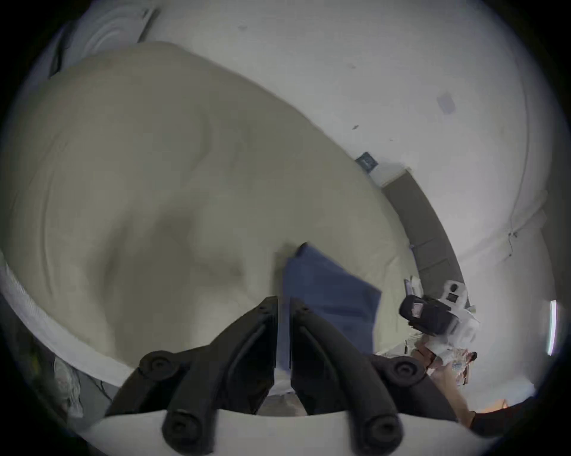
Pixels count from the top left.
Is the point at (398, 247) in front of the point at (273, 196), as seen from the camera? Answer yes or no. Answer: No.
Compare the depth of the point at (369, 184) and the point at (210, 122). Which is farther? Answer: The point at (369, 184).
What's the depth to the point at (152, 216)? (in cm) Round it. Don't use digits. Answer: Fifteen centimetres.
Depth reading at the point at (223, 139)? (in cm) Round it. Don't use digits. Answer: Twenty-nine centimetres.
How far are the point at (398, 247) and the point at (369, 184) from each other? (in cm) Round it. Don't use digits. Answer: Forty-seven centimetres.
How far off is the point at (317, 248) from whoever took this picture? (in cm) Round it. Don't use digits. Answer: Thirty-two centimetres.
